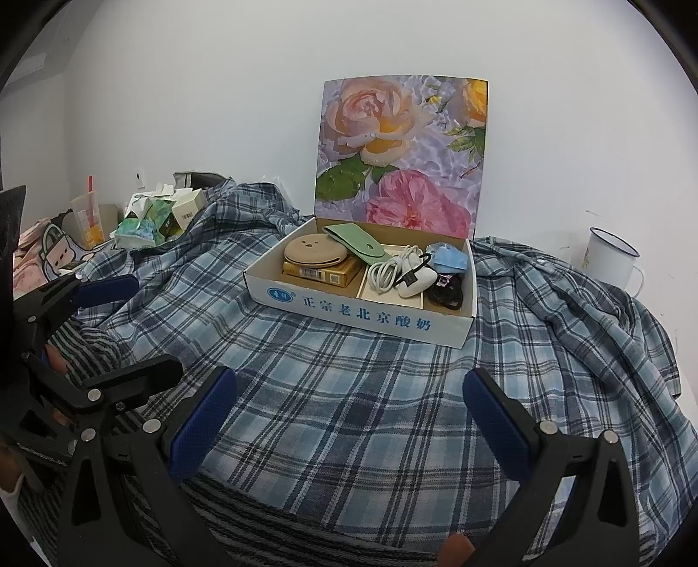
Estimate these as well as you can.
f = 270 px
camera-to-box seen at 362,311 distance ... 0.245 m.
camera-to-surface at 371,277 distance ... 0.300 m.
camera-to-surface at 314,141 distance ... 0.477 m.
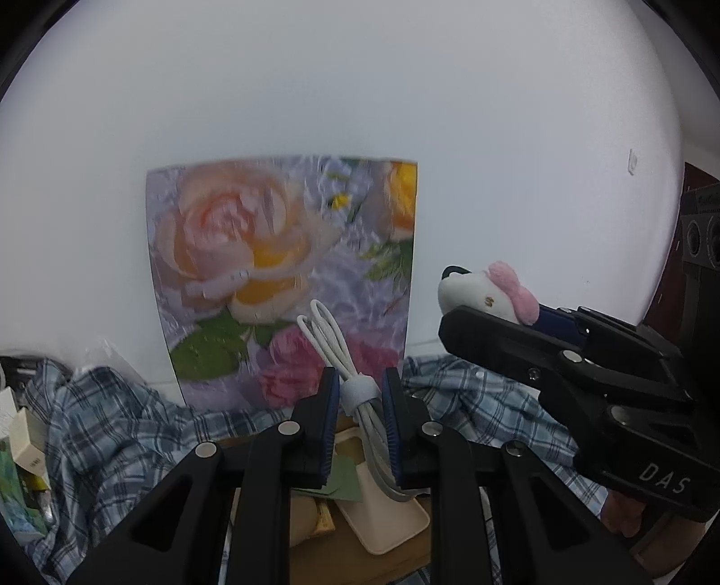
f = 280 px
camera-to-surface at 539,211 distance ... 0.436 m.
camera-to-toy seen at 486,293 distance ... 0.096 m.
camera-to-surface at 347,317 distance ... 0.314 m.
